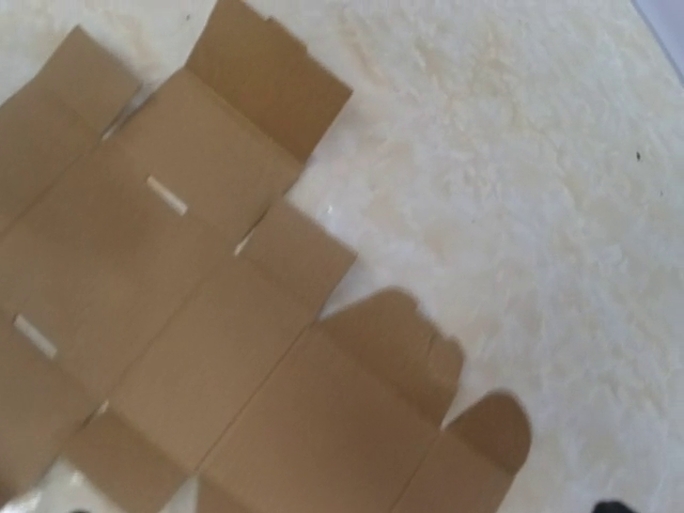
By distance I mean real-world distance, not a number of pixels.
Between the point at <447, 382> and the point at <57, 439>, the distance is 219 millimeters.
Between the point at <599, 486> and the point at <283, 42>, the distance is 346 millimeters.
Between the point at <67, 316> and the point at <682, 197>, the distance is 478 millimeters.
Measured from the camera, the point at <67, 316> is 268 millimeters away.
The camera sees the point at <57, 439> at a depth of 249 millimeters.
